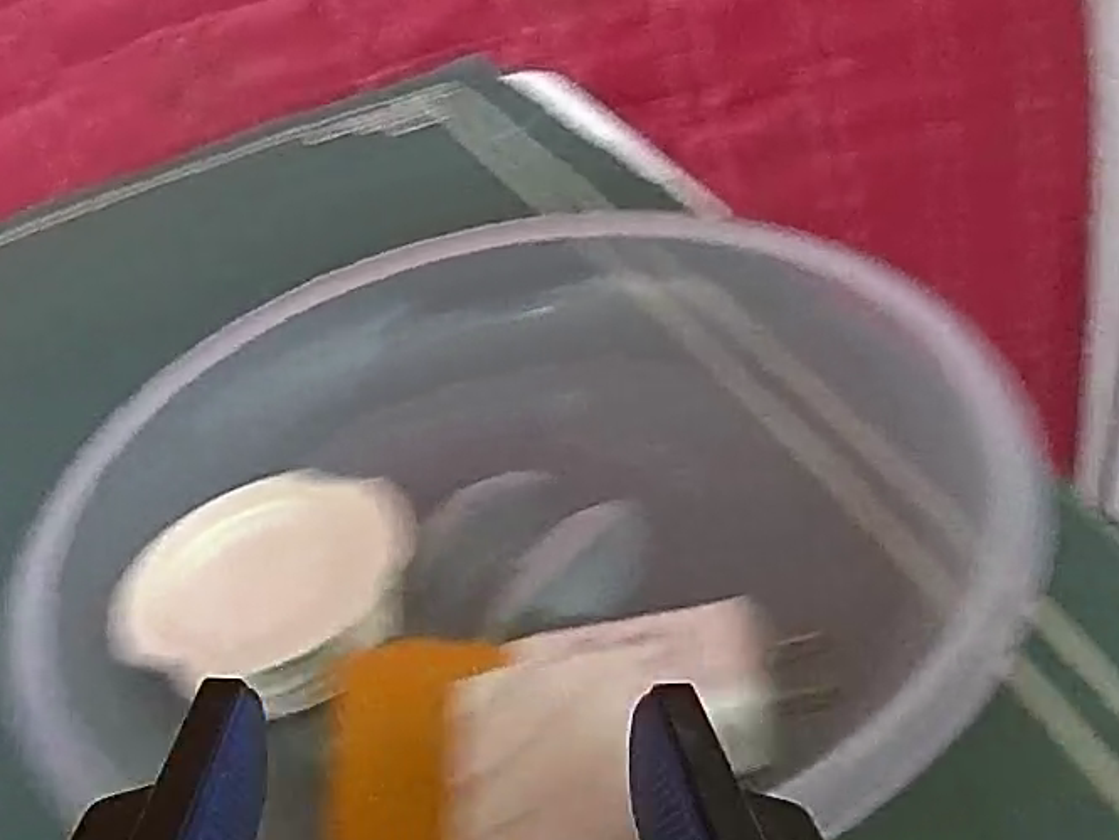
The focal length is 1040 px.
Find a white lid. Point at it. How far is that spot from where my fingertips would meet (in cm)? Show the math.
Where the fingertips would meet: pixel (447, 722), depth ≈ 12.9 cm
White lid: pixel (263, 569), depth ≈ 22.7 cm
Ahead = object depth − fingertip depth = 22.7 − 12.9 = 9.8 cm
Right of the fingertips ≈ -4.0 cm
Down from the fingertips ≈ -0.7 cm
Straight-line distance = √(ahead² + right² + down²) = √(9.8² + (-4.0)² + (-0.7)²) = 10.6 cm
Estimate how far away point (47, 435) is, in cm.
35.2
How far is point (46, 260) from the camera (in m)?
0.503
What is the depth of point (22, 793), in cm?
21.6
